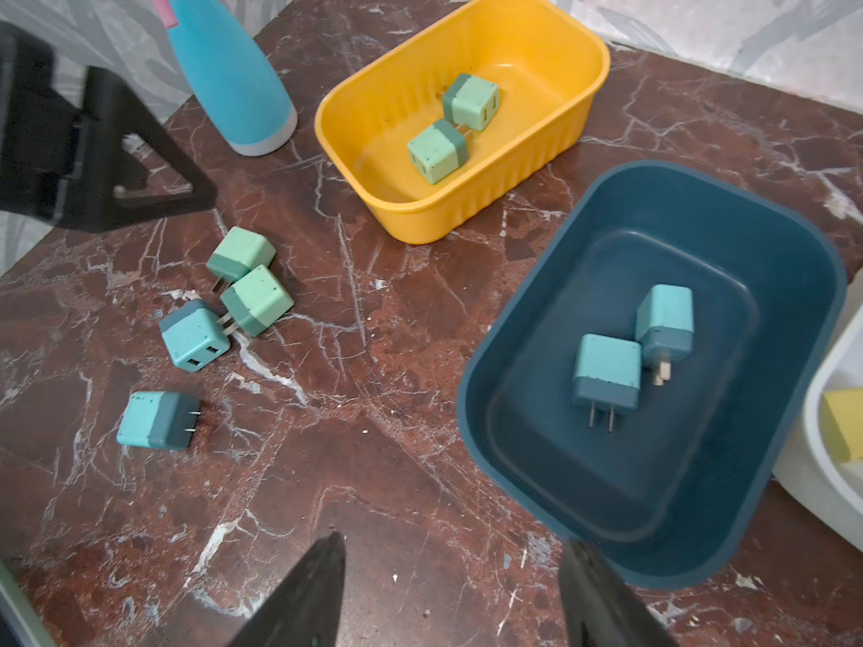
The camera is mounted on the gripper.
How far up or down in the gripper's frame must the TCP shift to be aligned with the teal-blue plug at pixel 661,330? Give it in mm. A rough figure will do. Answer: down by 21
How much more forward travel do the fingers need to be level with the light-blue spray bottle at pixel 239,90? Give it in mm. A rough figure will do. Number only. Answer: 362
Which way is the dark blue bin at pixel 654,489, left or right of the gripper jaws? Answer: right
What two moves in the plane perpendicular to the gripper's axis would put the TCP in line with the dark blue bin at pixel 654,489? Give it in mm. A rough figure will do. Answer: right by 138; down by 112
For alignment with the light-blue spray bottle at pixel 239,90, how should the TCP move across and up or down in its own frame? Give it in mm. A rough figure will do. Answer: left by 206; up by 125
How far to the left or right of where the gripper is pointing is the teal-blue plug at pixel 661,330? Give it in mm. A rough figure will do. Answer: right by 141
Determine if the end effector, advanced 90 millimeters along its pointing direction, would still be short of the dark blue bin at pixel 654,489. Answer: yes
